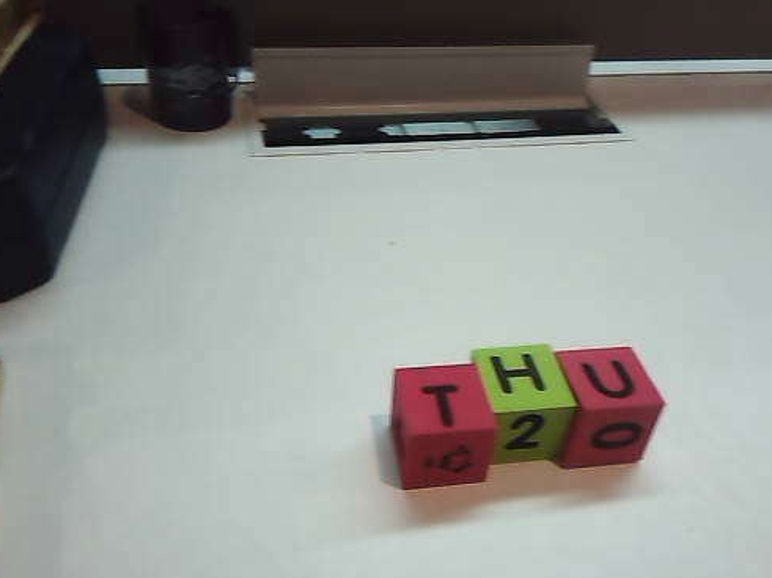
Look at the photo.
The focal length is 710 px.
<question>Does nudging the pinkish-red block at pixel [620, 404] on its left side, as the camera sees it, move it closer or farther, relative to the red block at pixel [442, 413]?</question>
<answer>Farther</answer>
<question>If the red block at pixel [442, 413] were moved to the other side of the pinkish-red block at pixel [620, 404], which way would it travel in the picture, left or right?</question>
<answer>Right</answer>
<question>Suppose a half-photo thumbnail must exclude the lime green block at pixel [533, 401]. Which half, right or left, should it show?</question>
<answer>Left</answer>
